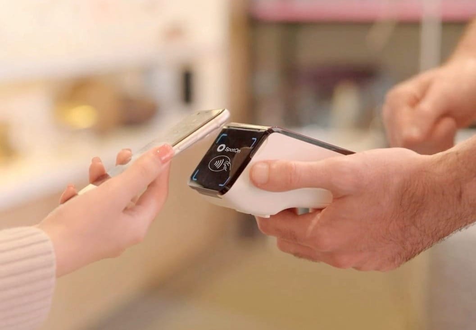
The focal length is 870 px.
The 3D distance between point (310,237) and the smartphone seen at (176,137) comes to 5 in.
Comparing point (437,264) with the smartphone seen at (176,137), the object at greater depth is point (437,264).
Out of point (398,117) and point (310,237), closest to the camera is point (310,237).
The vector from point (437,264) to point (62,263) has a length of 15 in.
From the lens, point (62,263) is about 25 in away.
